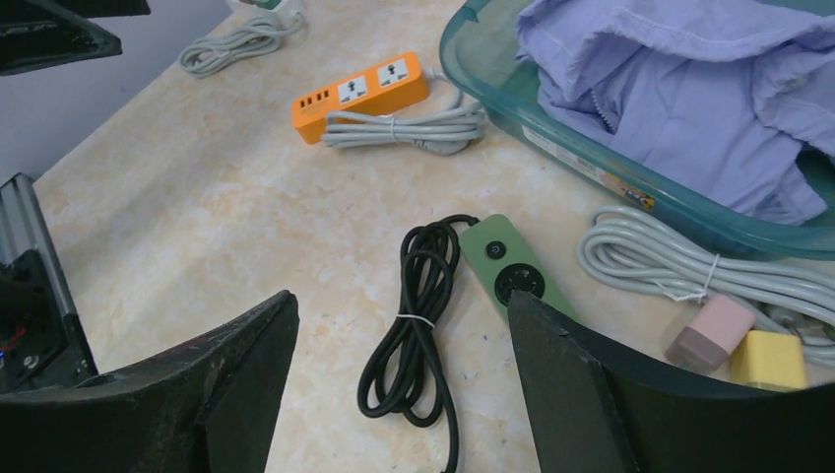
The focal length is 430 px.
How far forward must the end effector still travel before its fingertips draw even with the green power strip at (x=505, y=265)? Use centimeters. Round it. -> 12
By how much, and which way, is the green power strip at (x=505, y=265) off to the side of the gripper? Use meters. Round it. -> 0.07 to the right
